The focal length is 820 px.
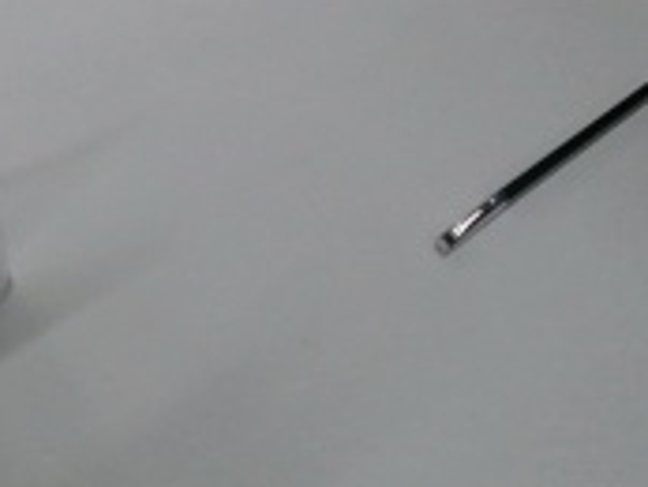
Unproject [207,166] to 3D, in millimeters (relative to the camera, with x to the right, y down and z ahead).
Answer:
(-44, -28, 302)

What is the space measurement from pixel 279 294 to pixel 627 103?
0.609ft

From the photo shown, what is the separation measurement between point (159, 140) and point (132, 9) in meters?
0.084

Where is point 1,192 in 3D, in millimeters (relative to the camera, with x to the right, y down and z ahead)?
(-113, -18, 276)

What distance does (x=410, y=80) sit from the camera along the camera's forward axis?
0.354 metres

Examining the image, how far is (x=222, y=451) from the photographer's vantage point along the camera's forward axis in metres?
0.228

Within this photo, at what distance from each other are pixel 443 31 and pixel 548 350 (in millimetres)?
170

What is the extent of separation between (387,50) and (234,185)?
110 millimetres

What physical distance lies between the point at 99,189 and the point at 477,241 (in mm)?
136

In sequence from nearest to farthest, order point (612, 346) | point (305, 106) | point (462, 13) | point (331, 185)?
point (612, 346) → point (331, 185) → point (305, 106) → point (462, 13)

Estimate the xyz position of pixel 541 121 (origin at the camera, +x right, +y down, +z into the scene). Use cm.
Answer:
(8.7, -4.9, 35.0)

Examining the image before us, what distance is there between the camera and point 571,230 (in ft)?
1.023

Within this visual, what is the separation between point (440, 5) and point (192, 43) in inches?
4.75

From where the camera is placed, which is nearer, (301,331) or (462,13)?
(301,331)

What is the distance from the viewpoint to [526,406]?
10.13 inches

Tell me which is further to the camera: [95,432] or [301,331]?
[301,331]

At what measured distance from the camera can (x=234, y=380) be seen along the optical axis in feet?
0.800

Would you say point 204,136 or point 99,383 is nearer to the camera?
point 99,383

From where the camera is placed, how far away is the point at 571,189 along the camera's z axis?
12.84 inches

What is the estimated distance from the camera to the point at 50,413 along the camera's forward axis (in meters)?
0.225

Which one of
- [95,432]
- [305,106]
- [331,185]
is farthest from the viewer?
[305,106]

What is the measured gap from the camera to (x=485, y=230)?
30.5 cm

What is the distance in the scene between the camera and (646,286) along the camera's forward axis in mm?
299
